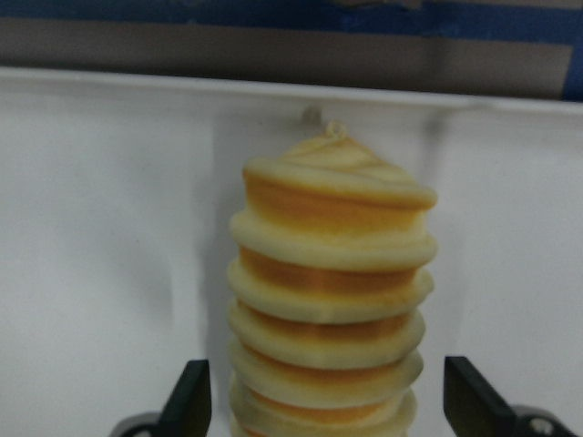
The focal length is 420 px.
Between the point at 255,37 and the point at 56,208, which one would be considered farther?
the point at 56,208

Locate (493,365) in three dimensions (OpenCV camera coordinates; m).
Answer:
(0.080, 0.059, 0.169)

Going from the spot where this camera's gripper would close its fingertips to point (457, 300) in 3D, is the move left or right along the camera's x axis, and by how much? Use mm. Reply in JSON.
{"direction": "right", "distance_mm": 50}

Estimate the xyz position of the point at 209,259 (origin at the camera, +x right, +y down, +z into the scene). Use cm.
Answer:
(-3.2, 1.6, 16.4)

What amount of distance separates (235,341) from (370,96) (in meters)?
0.090

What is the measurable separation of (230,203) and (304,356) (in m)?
0.062

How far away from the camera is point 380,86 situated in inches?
5.35

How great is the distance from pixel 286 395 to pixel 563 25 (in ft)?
0.451

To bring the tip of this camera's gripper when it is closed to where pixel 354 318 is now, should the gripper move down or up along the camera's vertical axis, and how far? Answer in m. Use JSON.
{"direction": "up", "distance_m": 0.030}

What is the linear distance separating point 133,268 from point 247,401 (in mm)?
71

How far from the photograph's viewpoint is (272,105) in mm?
140

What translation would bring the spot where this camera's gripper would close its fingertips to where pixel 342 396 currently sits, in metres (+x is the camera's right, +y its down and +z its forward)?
(0.003, -0.006, -0.036)

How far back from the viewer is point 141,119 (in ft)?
0.482

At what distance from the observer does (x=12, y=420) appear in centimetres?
20.8

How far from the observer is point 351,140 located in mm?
136

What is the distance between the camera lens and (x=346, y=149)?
0.126 metres

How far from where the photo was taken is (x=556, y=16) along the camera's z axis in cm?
12.4

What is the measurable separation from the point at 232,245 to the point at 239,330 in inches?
1.57

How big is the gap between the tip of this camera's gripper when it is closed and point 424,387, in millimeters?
47

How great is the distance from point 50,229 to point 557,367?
207mm

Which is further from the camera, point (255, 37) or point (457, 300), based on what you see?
point (457, 300)

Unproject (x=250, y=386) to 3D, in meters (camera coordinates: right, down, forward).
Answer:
(-0.013, 0.053, 0.133)

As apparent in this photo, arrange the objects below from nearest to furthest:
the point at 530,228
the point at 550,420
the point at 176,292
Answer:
the point at 550,420
the point at 530,228
the point at 176,292

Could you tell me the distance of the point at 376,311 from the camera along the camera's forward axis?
0.119 m

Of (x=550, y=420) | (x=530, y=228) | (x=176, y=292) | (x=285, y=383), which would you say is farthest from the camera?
(x=176, y=292)

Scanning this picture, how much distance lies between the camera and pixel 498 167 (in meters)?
0.141

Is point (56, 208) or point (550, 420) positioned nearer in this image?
point (550, 420)
